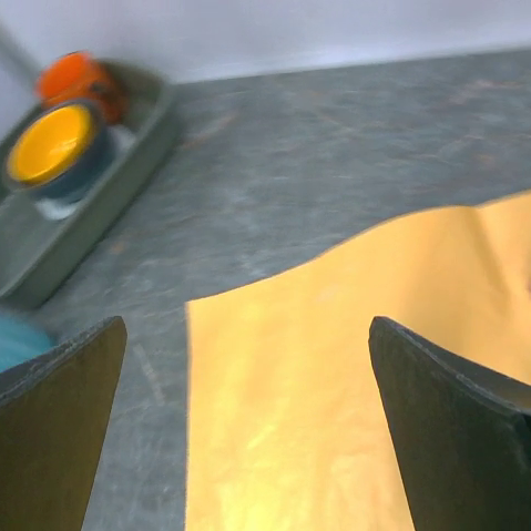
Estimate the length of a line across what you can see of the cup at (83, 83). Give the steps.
Actual size ≈ 11.3 cm
Endpoints: (42, 73), (126, 95)
Apparent size = √((126 − 42)² + (95 − 73)²) = 87 px
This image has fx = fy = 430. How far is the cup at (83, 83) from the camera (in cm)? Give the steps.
Depth = focal length × actual size ÷ apparent size = 430 × 11.3 ÷ 87 = 55.9 cm
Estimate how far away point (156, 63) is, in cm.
62.3
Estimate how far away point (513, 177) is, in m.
0.358
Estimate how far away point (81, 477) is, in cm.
11.1
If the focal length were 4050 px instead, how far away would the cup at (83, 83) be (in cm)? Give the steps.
Depth = focal length × actual size ÷ apparent size = 4050 × 11.3 ÷ 87 = 526.0 cm
